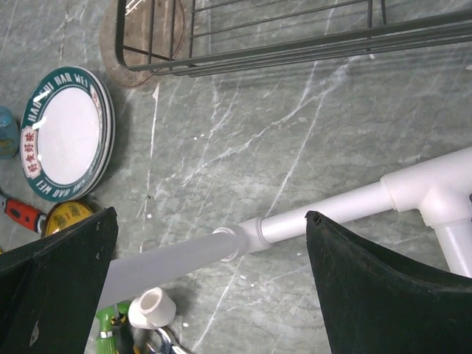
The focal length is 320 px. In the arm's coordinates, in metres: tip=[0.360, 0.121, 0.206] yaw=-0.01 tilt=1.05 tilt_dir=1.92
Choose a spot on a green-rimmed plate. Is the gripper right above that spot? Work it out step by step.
Green-rimmed plate: at (65, 140)
Spot straight below the gripper: (319, 207)
Offset right in the picture: about -0.378 m
Offset up in the picture: about 0.098 m
Picture right, in the arm's axes = (cos(yaw), sin(yaw)) = (cos(-0.01), sin(-0.01)) = (1.000, -0.010)
Picture up, in the arm's axes = (-sin(yaw), cos(yaw)) = (0.010, 1.000)
Move = offset right * picture right + offset up * picture up = -0.378 * (1.000, -0.010) + 0.098 * (0.010, 1.000) = (-0.377, 0.102) m
Goal = tip + move = (0.360, 0.121) + (-0.377, 0.102) = (-0.017, 0.223) m
Length of the move = sqrt((-0.377)^2 + 0.102^2) = 0.391 m
Lined up (within 0.02 m)? 0.391 >= 0.02, so no
